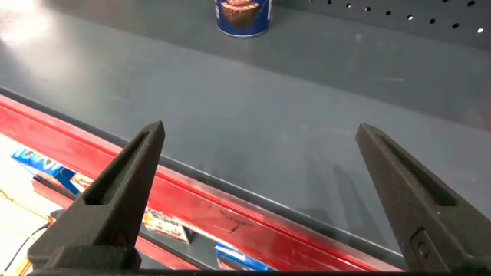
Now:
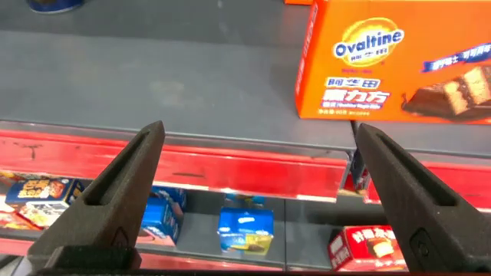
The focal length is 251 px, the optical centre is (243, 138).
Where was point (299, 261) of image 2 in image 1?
out of view
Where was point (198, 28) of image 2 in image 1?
[452, 96]
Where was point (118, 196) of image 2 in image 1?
on the gripper
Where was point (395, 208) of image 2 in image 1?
on the gripper
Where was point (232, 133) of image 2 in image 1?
out of view
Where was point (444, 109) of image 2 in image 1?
out of view
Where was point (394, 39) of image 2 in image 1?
out of view
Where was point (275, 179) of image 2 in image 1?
out of view
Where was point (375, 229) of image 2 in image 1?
out of view
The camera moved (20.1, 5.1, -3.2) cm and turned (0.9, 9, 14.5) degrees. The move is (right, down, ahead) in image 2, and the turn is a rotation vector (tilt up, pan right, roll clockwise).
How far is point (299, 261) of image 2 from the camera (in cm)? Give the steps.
In image 1: out of view, so can't triangulate
Depth by eye ≈ 52.9 cm
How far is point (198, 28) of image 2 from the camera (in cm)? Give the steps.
In image 1: (452, 96)
Lens distortion: small
With the camera's turn undone = (452, 96) rotated by (-0.9, -9, -14.5) degrees = (378, 63)
Parallax in x = 378 - 198 = 180 px
Pixels from centre = 378 - 243 = 135 px
Depth = (focal length * move right - pixels from centre * move ahead) / parallax = (251 * 20.1 - 135 * (-3.2)) / 180 = (5045.1 - (-432)) / 180 = 5477.1 / 180 = 30.4 cm
